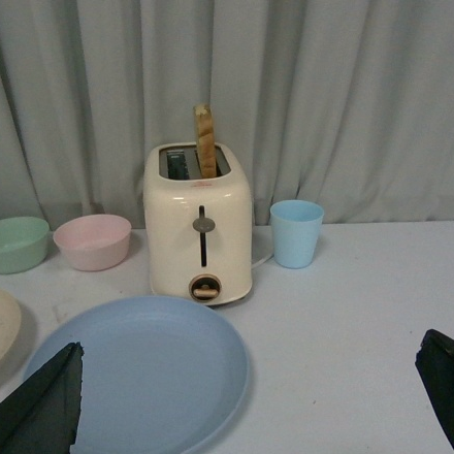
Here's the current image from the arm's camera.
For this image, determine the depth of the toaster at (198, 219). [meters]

0.456 m or so.

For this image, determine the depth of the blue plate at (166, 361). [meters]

0.448 m or so.

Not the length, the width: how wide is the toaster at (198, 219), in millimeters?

Just about 128 mm.

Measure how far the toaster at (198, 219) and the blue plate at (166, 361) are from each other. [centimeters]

They're about 16.0 cm apart.

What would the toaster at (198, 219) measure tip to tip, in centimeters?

About 18.1 cm, I think.

